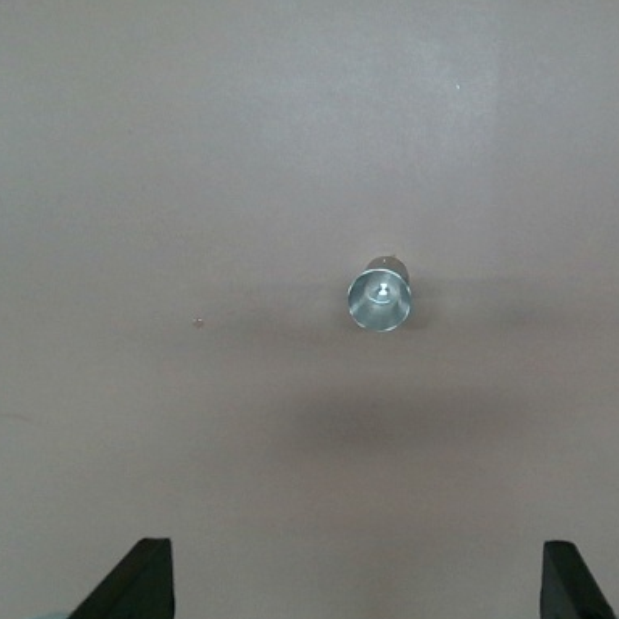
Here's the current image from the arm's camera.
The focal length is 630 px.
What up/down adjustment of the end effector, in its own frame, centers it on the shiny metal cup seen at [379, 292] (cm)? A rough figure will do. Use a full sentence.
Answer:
The up/down move of the end effector in its own frame that lines it up with the shiny metal cup seen at [379, 292] is 5 cm up.
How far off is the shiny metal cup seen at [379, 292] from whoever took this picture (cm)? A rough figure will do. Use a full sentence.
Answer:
The camera is separated from the shiny metal cup seen at [379, 292] by 47 cm.
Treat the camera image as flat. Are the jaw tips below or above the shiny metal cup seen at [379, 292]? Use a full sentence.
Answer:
In the camera image, the jaw tips are below the shiny metal cup seen at [379, 292].
